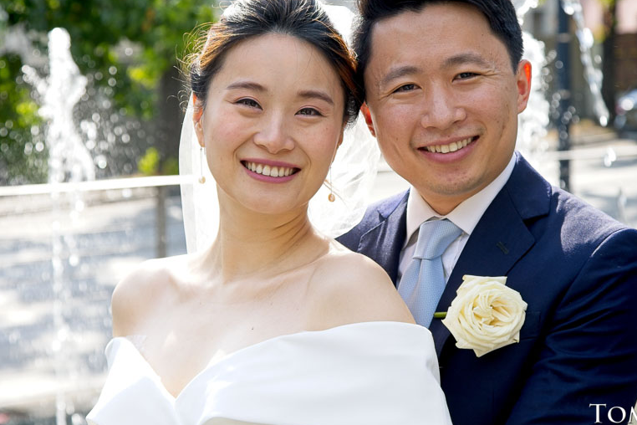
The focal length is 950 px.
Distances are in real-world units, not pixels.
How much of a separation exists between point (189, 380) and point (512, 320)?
29.5 inches

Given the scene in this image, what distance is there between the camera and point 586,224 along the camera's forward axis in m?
2.12

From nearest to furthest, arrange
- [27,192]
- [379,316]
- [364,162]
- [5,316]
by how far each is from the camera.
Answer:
1. [379,316]
2. [364,162]
3. [27,192]
4. [5,316]

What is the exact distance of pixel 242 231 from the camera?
2.31m

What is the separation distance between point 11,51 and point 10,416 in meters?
2.80

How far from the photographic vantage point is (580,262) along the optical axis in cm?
205

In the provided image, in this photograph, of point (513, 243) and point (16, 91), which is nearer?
point (513, 243)

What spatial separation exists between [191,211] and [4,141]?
3904 mm

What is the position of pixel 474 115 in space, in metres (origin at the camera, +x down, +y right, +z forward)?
(-0.23, 0.36, 2.20)

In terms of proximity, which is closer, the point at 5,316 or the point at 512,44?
the point at 512,44

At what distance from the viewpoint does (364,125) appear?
255cm

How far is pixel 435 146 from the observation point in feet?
7.28

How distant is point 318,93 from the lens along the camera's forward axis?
6.90 ft

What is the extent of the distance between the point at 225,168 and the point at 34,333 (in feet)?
16.5

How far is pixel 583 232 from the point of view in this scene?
2101mm

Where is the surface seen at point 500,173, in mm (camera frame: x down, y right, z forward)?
(-96, 448, 2329)

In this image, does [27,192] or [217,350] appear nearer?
[217,350]

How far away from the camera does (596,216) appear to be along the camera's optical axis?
2131 millimetres

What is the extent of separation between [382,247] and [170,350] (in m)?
0.61

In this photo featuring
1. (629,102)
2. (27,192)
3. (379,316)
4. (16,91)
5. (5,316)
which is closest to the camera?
(379,316)

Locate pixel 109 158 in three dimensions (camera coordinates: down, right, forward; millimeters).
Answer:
(-747, -2883, 13243)

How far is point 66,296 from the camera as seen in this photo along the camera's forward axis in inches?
275

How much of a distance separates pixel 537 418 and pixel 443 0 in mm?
950
